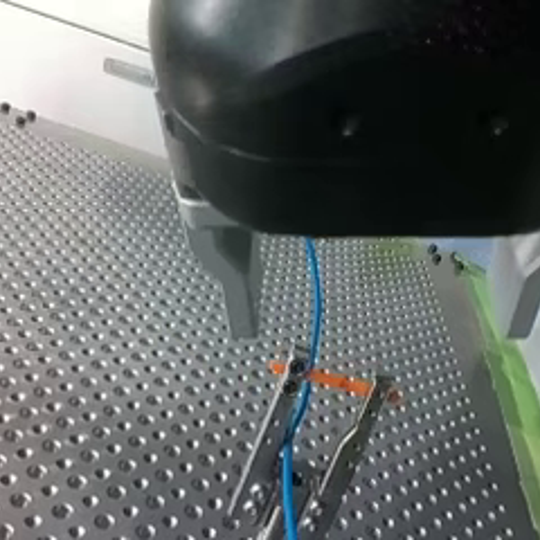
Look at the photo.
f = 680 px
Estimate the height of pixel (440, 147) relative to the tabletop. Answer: Its height is 25.1 cm.
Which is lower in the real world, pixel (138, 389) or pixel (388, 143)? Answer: Pixel (138, 389) is lower.
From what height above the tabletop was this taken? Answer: It's 26.5 cm up.
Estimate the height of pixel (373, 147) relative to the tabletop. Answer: Its height is 24.8 cm.
